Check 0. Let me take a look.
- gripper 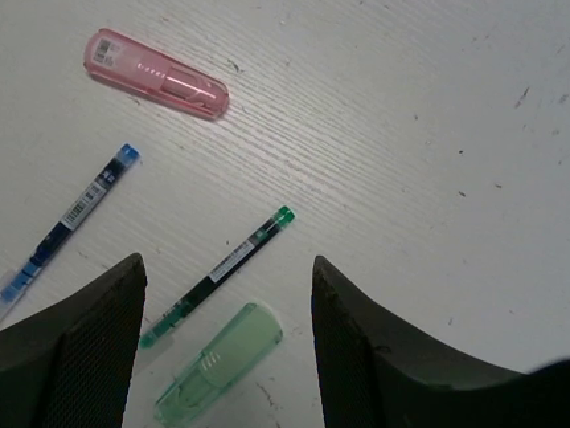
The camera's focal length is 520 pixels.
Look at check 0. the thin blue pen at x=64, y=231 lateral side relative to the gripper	left
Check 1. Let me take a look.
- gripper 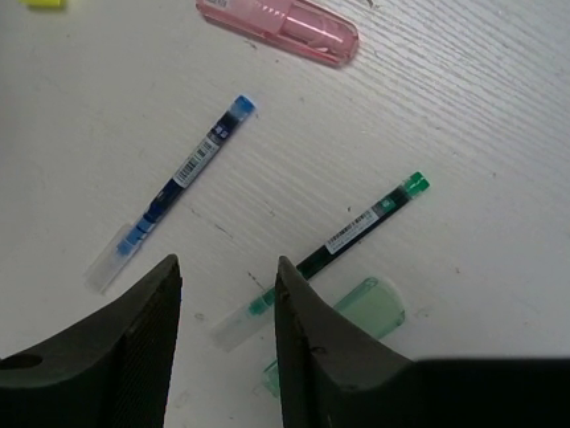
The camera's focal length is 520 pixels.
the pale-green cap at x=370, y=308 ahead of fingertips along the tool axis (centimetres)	4.3
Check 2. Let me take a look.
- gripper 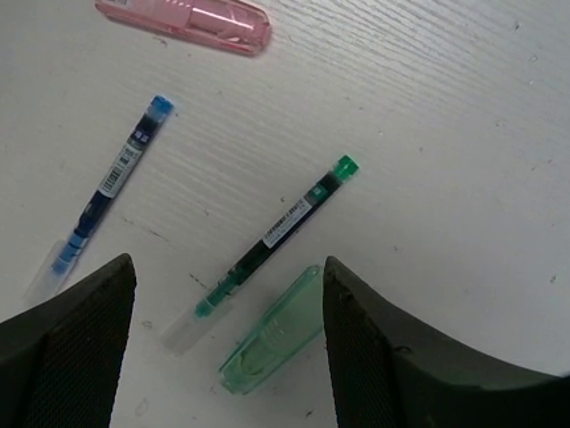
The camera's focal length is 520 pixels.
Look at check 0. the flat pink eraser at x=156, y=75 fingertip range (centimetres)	17.7
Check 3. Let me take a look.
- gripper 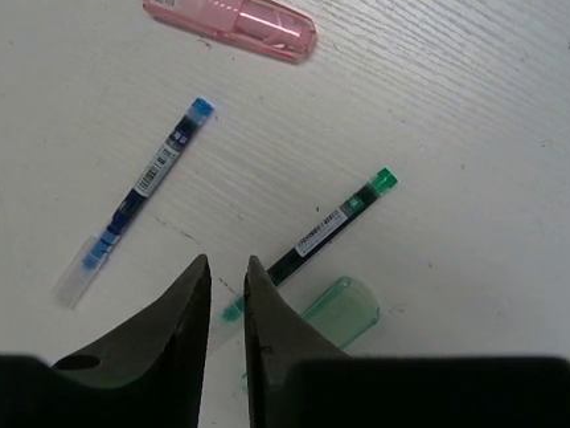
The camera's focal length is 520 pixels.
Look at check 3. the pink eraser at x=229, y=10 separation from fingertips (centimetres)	14.2
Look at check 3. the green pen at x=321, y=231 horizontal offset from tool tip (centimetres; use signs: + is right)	4.1
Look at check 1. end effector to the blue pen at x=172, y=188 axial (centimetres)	10.4
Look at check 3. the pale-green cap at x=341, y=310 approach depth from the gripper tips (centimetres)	4.1
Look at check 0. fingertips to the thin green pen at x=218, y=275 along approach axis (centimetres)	7.3
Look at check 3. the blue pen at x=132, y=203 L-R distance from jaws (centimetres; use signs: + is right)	-5.5
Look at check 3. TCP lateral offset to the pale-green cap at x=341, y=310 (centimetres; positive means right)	5.2
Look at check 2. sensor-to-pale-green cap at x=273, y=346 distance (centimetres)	26.6
